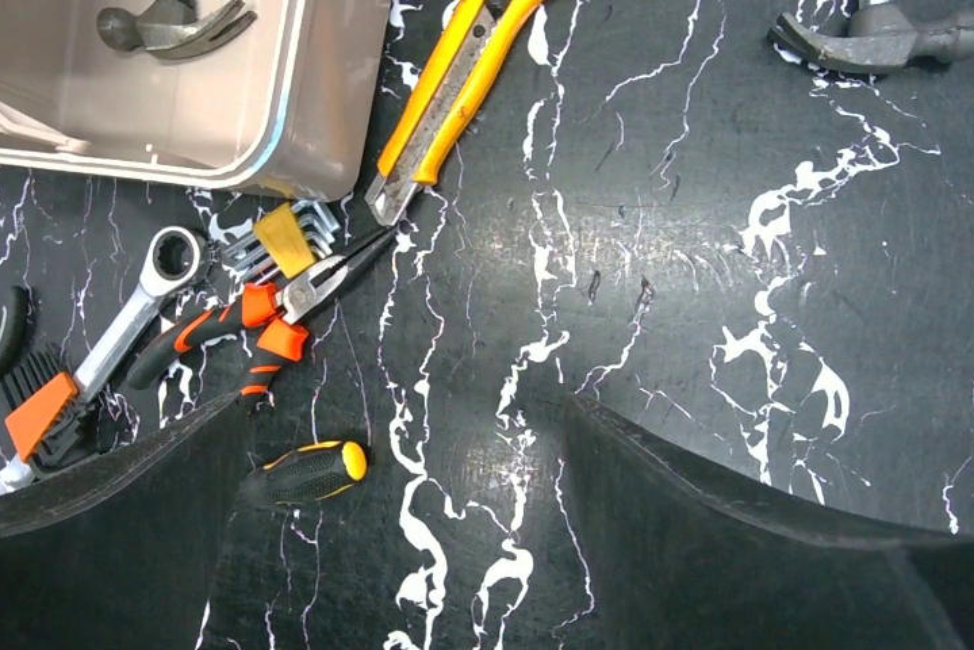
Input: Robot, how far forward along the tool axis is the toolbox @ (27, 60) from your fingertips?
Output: 8.8 inches
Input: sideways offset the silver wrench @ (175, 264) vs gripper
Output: 4.6 inches left
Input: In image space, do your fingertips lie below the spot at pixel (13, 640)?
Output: no
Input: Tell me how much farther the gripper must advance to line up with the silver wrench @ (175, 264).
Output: 5.9 inches
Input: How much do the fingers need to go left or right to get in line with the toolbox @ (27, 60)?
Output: 7.4 inches left
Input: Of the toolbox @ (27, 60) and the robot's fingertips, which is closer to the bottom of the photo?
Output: the robot's fingertips
